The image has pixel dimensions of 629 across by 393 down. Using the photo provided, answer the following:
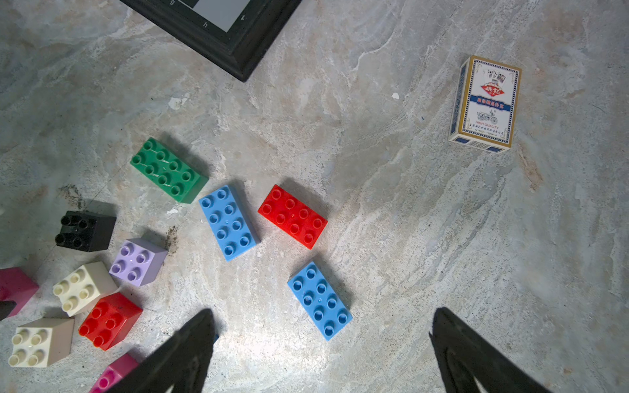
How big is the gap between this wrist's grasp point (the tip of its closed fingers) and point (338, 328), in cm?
12.8

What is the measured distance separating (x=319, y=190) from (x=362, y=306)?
0.12m

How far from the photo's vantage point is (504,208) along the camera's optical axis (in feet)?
0.79

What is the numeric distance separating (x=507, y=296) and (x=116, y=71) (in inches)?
18.70

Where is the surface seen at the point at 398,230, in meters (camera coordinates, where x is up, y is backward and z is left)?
(-0.037, -0.235, -0.083)

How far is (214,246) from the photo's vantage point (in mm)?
227

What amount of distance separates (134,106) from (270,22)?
0.553 ft

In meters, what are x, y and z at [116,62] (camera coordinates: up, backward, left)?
(0.133, -0.240, 0.223)

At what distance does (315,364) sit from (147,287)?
0.18m

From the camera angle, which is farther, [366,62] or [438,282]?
[366,62]

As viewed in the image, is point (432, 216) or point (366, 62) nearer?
point (432, 216)

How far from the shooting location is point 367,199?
23.8 centimetres

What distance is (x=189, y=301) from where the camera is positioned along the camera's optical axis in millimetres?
221

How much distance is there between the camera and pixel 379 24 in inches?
10.47

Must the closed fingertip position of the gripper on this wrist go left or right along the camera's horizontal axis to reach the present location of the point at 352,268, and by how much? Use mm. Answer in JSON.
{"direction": "right", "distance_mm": 33}

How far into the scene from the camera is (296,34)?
257mm

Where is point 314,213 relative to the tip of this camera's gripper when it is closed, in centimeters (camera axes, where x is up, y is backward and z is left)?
(3.3, -12.0, 0.6)

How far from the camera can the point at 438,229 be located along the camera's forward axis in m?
0.24

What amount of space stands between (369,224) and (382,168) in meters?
0.06

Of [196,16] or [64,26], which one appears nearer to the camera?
[196,16]

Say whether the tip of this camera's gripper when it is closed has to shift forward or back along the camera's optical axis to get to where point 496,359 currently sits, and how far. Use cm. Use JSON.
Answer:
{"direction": "back", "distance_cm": 2.8}

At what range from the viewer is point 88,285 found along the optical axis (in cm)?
20.1

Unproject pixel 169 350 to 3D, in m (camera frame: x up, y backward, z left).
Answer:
(-0.047, -0.071, 0.049)

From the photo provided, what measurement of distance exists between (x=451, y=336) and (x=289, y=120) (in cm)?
22.3

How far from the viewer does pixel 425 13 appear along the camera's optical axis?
271 mm
